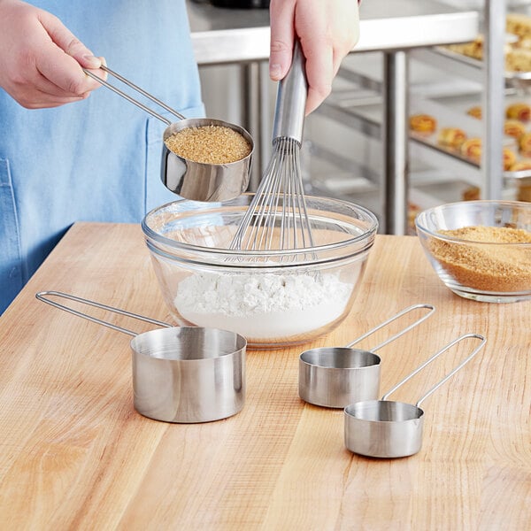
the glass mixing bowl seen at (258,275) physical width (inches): 6.5
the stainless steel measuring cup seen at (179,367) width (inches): 2.8
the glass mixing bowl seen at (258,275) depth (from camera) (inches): 45.0
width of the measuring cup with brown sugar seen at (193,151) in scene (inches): 2.8
